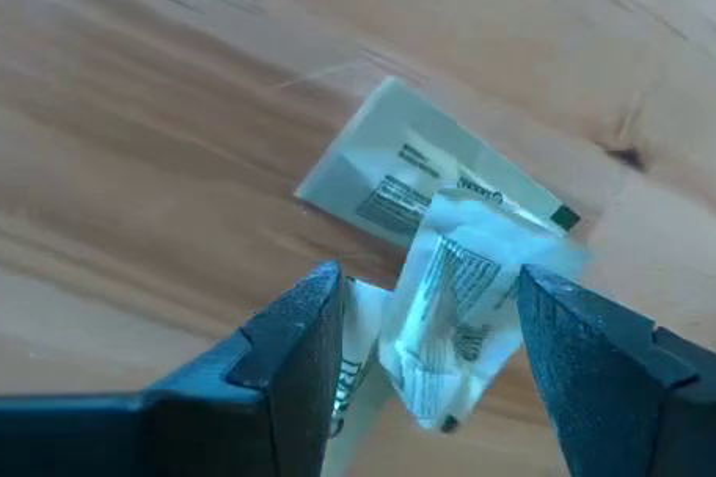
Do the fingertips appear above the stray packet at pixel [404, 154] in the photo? no
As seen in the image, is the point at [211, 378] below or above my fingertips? below
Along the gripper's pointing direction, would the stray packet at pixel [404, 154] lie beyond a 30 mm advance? no
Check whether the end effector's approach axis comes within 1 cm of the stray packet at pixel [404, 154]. no
